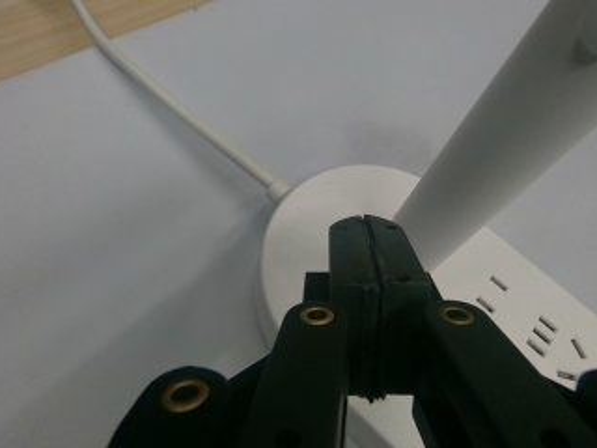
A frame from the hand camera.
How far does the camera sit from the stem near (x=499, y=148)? 8.1 cm
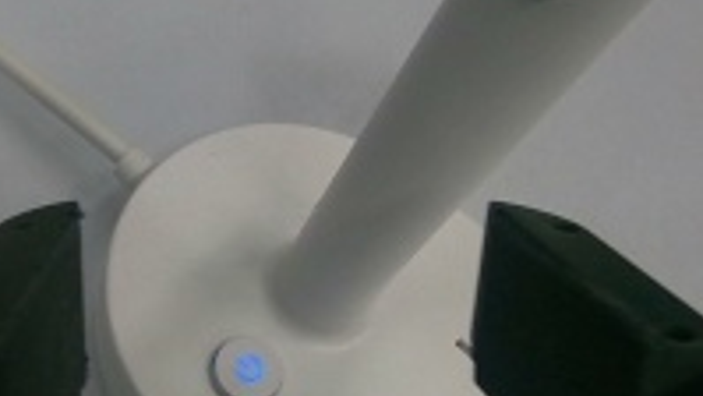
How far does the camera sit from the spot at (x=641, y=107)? 31.0 cm
